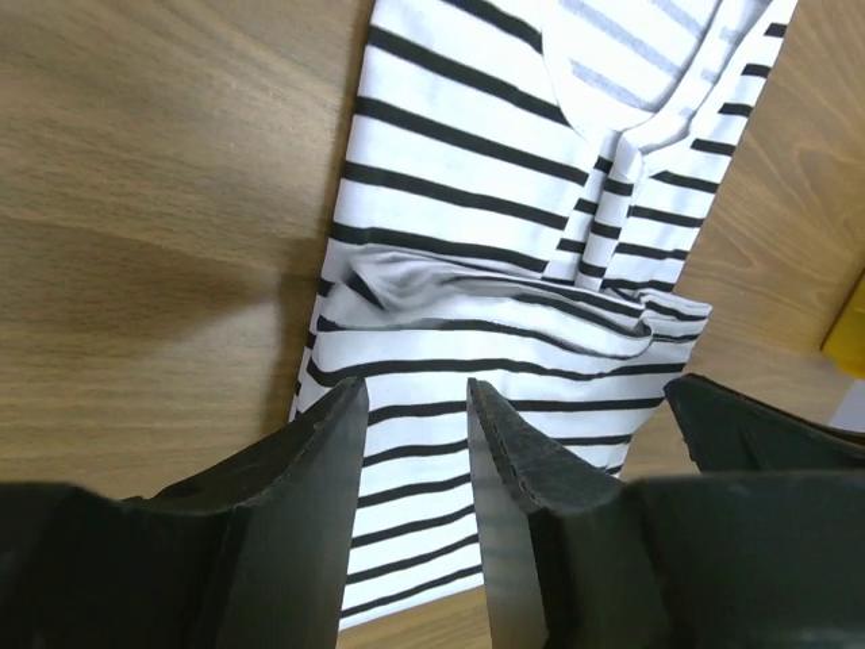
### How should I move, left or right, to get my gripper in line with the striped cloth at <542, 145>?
Right.

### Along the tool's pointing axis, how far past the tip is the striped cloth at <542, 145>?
0.097 meters.

